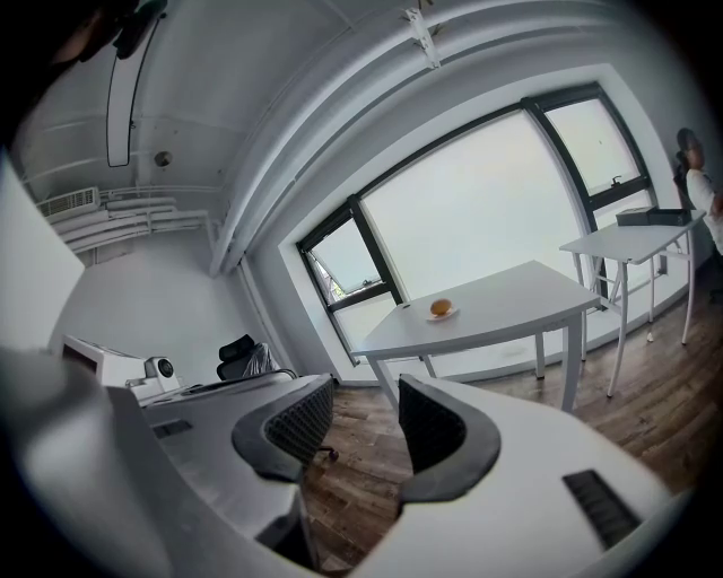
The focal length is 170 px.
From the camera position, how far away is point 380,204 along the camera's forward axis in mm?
1414

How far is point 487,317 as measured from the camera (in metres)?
0.48

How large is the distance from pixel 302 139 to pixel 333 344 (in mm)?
1912

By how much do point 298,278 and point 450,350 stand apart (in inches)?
65.82

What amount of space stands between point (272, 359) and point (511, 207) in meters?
2.25

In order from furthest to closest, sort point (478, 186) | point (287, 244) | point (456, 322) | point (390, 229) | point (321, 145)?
point (287, 244)
point (390, 229)
point (478, 186)
point (321, 145)
point (456, 322)

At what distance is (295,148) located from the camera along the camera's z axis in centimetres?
88.3

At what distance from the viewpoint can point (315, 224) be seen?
1674mm

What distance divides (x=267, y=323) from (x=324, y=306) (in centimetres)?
77.7

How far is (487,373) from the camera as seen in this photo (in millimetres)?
1012

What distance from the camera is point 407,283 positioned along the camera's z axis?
1506 millimetres

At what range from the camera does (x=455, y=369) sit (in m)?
1.20

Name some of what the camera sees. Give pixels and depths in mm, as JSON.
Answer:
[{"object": "plate", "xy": [444, 317], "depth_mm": 633}]

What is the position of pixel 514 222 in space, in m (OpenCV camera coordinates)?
(1.075, -0.464, 0.943)

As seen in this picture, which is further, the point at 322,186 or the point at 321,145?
the point at 322,186

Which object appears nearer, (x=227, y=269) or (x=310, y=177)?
(x=310, y=177)

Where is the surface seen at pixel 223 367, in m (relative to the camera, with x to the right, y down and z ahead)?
(-1.238, 0.702, 1.172)

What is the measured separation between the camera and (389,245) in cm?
148.6
